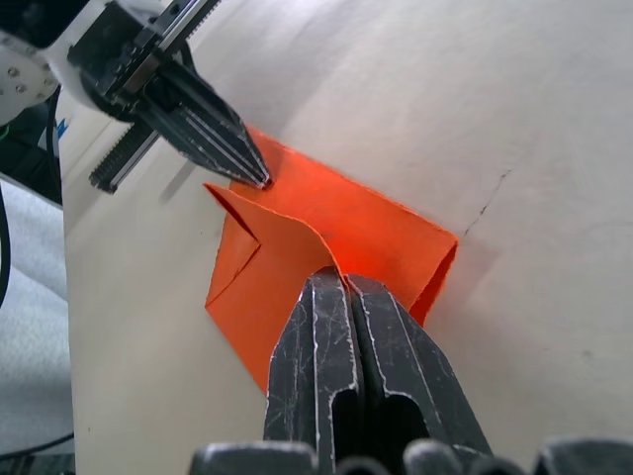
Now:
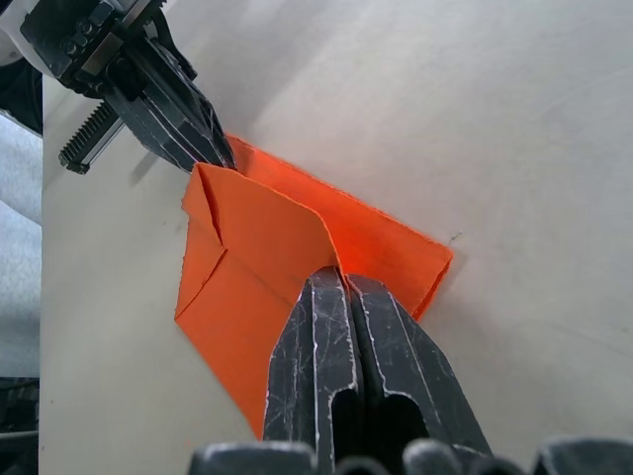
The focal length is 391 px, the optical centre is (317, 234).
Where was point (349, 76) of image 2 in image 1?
[373, 74]
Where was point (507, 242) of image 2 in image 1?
[558, 174]
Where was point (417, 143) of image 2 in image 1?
[451, 112]
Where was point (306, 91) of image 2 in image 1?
[332, 94]
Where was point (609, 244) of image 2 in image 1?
out of view
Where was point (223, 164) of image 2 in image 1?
[259, 166]
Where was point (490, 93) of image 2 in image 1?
[512, 60]
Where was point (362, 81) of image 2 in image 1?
[387, 75]
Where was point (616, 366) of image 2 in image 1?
out of view
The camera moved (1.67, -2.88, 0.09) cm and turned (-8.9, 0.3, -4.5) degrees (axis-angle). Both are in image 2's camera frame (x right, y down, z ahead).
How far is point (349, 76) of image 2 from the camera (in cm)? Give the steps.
Same point in image 1: (373, 74)
Lens distortion: small
Corrected for the turn = (373, 74) rotated by (8.9, -0.3, 4.5) degrees = (391, 3)
Disparity in y = 3 - 76 = -73 px
Pixels from centre = 3 - 234 = -231 px
Depth = (focal length * move down - pixels from centre * move ahead) / disparity = (391 * (-2.88) - (-231) * 0.09) / (-73) = (-1126.08 - (-20.79)) / (-73) = -1105.29 / (-73) = 15.1 cm
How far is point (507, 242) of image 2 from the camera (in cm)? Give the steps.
Same point in image 1: (558, 174)
Lens distortion: small
Corrected for the turn = (558, 174) rotated by (8.9, -0.3, 4.5) degrees = (570, 130)
Disparity in y = 130 - 242 = -112 px
Pixels from centre = 130 - 234 = -104 px
Depth = (focal length * move down - pixels from centre * move ahead) / disparity = (391 * (-2.88) - (-104) * 0.09) / (-112) = (-1126.08 - (-9.36)) / (-112) = -1116.72 / (-112) = 10.0 cm
